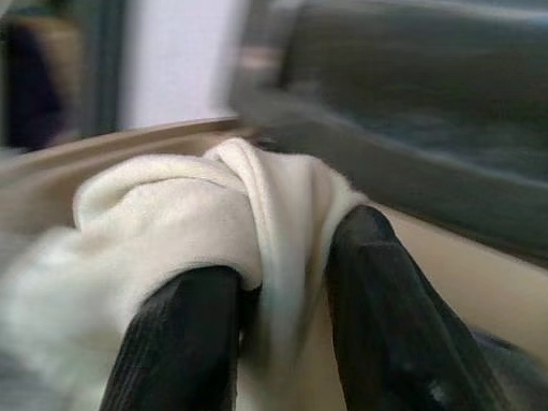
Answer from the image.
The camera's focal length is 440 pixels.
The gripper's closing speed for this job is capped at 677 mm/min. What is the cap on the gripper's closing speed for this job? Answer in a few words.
677 mm/min
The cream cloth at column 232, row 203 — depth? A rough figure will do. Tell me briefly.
Roughly 8 cm.
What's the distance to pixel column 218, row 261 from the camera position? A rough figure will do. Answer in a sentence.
The camera is 7 cm from pixel column 218, row 261.
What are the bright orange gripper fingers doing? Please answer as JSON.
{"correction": "the gripper fingers are black, not orange", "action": "pinching a piece of cloth"}
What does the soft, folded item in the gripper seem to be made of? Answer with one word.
Fabric
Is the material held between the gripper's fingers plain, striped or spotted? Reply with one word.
Plain
